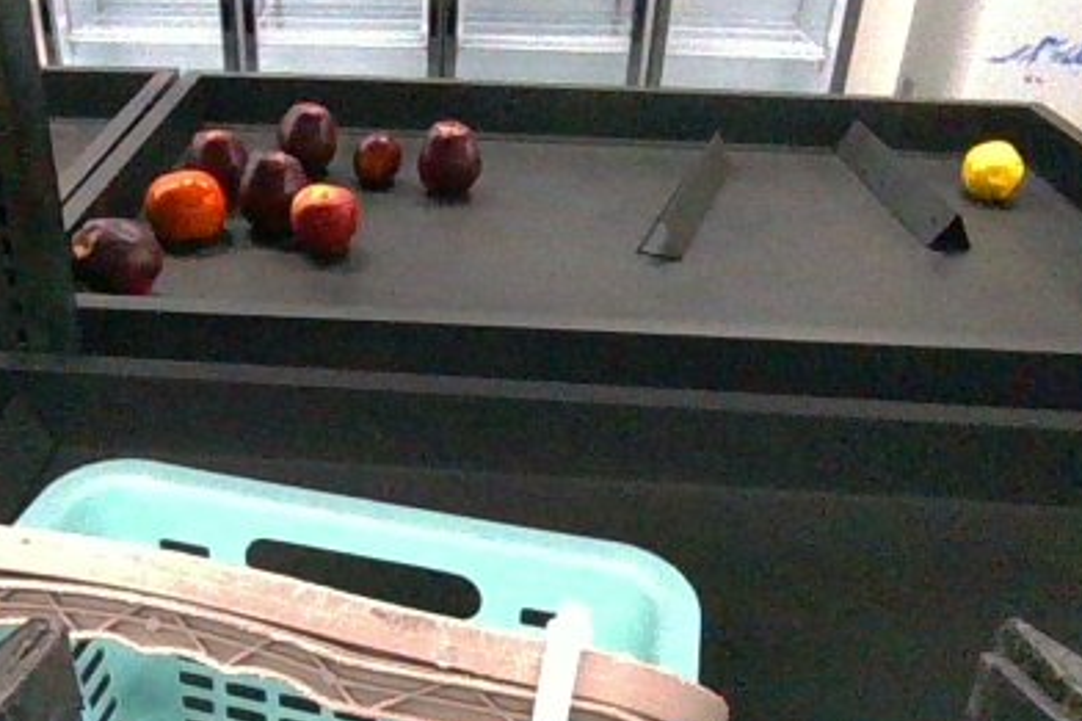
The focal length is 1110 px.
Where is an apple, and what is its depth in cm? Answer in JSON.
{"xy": [327, 214], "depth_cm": 120.6}
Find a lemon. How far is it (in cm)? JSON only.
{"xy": [989, 167], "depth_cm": 135.0}
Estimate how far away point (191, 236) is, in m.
1.242
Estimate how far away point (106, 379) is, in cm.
84.1
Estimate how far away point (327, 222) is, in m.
1.206
